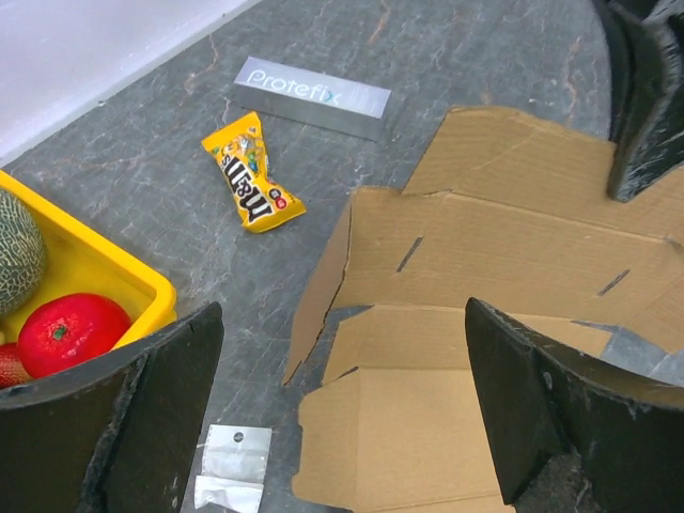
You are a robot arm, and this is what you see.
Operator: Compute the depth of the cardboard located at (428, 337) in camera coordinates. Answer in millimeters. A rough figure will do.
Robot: 275
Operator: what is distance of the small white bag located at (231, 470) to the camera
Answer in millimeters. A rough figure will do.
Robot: 327
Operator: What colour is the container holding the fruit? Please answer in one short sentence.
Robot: The container is yellow.
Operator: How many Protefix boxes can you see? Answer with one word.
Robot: One
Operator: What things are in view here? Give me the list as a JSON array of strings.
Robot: ["Protefix box", "M&M's packet", "open cardboard box", "container with fruit-like items", "small clear plastic bag", "dark gripper fingers"]
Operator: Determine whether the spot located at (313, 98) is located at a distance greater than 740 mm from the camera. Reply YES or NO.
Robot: NO
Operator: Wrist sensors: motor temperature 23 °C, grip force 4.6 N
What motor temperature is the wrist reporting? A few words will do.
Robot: 23 °C
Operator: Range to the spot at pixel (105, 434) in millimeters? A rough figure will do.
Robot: 78
